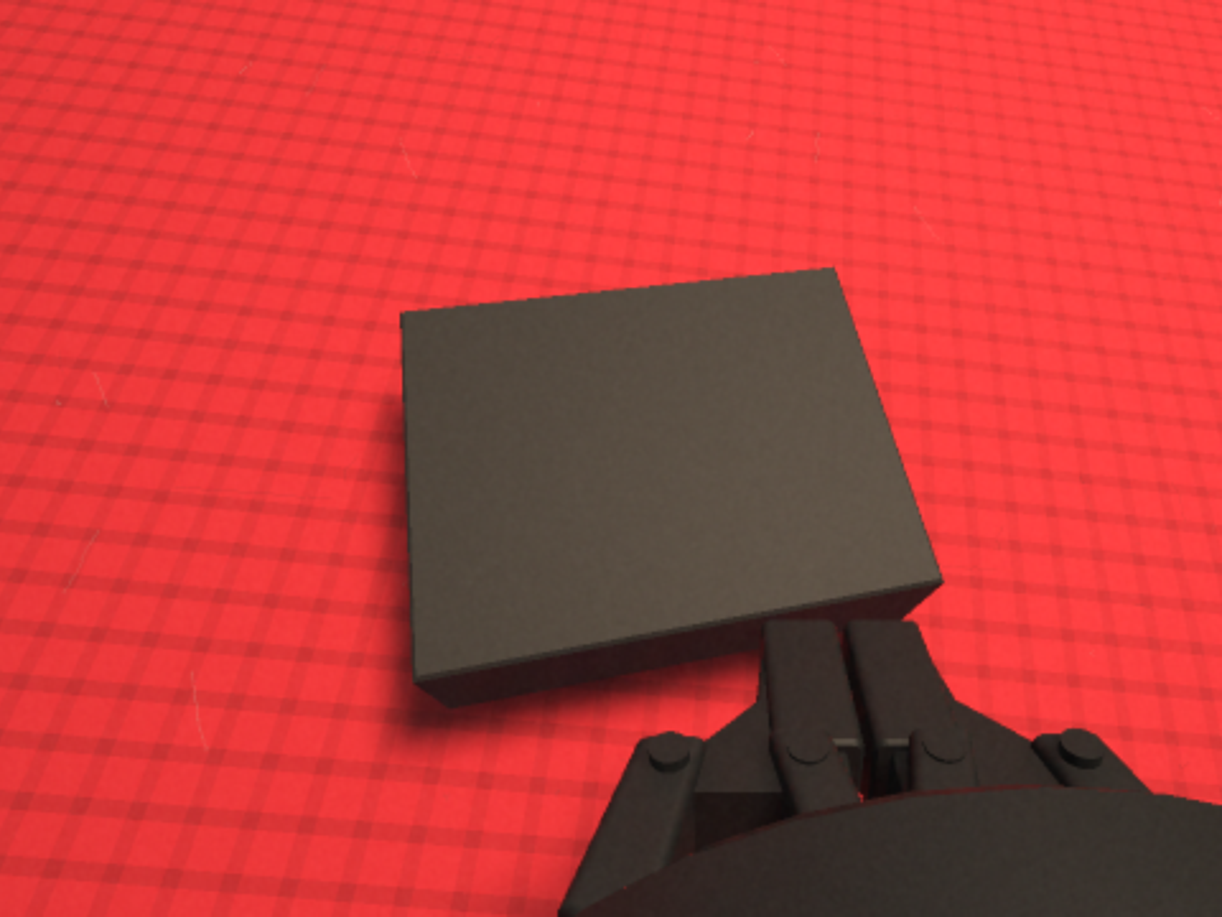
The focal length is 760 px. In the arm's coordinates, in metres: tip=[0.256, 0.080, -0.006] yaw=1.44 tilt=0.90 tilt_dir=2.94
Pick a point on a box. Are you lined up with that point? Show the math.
Box: at (645, 482)
Spot straight below the gripper: (774, 717)
Offset right in the image: about -0.029 m
Offset up in the image: about 0.041 m
Image right, in the arm's axes = (cos(yaw), sin(yaw)) = (cos(1.44), sin(1.44)) = (0.130, 0.991)
Image up, in the arm's axes = (-sin(yaw), cos(yaw)) = (-0.991, 0.130)
Move = offset right * image right + offset up * image up = -0.029 * (0.130, 0.991) + 0.041 * (-0.991, 0.130) = (-0.044, -0.023) m
Target = tip + move = (0.256, 0.080) + (-0.044, -0.023) = (0.212, 0.057) m
Length of the move = sqrt((-0.044)^2 + (-0.023)^2) = 0.050 m
Lined up (within 0.02 m)? 0.050 >= 0.02, so no
